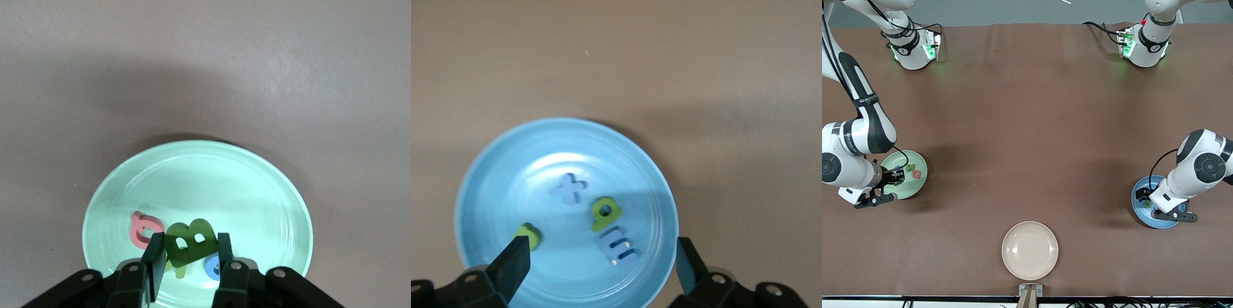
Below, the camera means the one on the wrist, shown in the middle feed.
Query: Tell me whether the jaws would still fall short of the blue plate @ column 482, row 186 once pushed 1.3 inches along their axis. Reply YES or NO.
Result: YES
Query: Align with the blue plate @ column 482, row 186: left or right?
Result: left
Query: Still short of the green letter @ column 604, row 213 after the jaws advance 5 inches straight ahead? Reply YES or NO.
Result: NO
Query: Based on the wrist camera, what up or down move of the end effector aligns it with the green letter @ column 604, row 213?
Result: up: 0.1 inches
